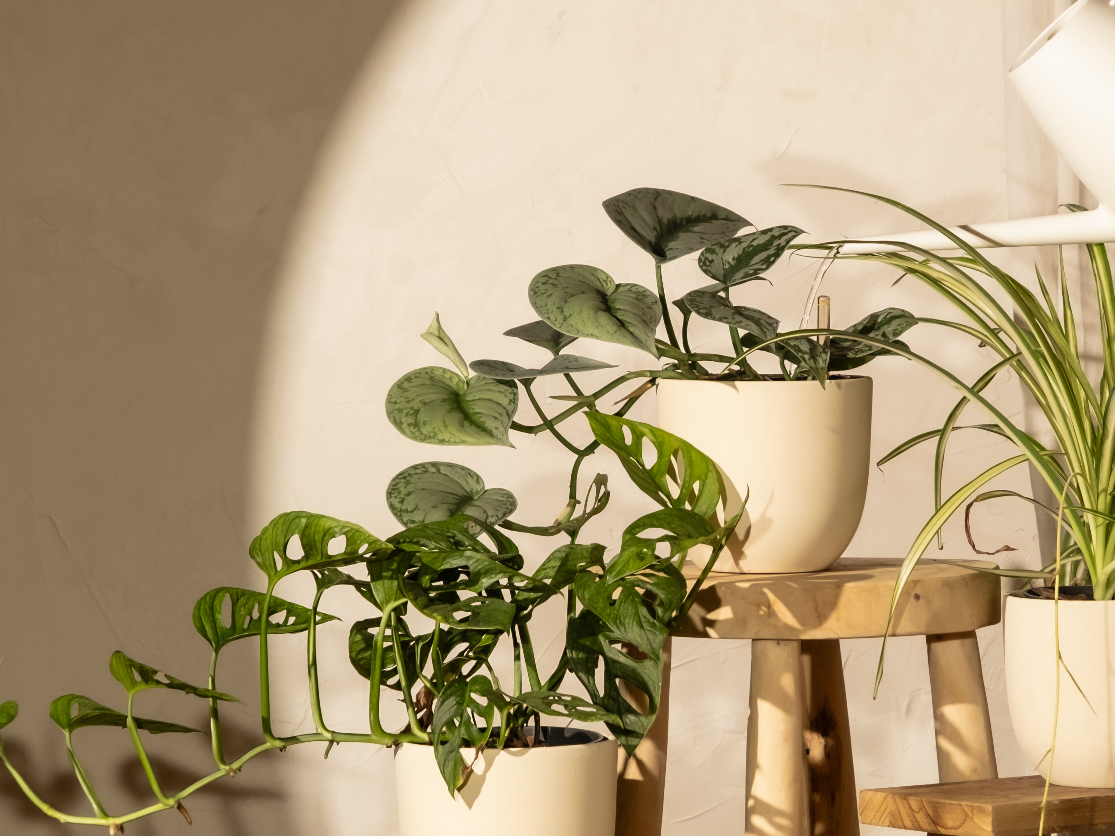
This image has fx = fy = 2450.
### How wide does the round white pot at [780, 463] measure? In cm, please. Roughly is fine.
14 centimetres.

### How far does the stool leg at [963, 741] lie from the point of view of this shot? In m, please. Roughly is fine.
1.51 metres.

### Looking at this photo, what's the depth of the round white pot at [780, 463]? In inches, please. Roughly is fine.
58 inches.

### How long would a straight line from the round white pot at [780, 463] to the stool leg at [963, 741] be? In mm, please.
212 millimetres.

